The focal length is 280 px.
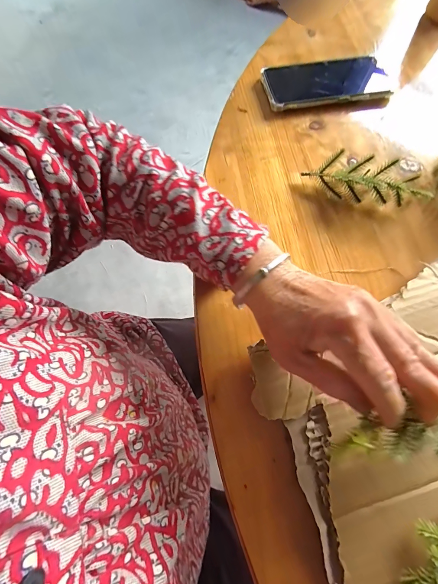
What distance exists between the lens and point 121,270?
107.4 cm

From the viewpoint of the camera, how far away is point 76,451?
17.5 centimetres

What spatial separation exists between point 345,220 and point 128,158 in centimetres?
22.9

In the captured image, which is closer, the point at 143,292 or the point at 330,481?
the point at 330,481

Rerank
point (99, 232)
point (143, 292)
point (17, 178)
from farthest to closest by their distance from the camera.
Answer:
point (143, 292) > point (99, 232) > point (17, 178)

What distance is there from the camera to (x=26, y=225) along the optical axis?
0.187m

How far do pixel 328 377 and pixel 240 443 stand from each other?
9.8cm

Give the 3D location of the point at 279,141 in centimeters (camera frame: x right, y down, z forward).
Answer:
(7.7, -19.1, 35.6)

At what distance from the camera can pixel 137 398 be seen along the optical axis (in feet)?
0.782

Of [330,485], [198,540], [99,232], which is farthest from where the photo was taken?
[198,540]

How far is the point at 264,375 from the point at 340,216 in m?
0.198

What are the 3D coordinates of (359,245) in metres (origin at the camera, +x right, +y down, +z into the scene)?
(0.149, -0.049, 0.297)

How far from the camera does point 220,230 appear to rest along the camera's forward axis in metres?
0.217

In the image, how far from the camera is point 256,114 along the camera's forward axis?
36.9 centimetres

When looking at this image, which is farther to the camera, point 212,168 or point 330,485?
point 212,168

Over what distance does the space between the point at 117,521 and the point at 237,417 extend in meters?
0.106

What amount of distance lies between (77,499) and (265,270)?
0.603 ft

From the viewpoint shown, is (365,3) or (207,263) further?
(365,3)

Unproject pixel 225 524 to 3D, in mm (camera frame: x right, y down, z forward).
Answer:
(10, 366, 447)

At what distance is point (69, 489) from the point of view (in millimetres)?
163

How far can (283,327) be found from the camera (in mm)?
182

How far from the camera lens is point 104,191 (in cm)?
23.3

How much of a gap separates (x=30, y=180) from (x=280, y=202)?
0.239m
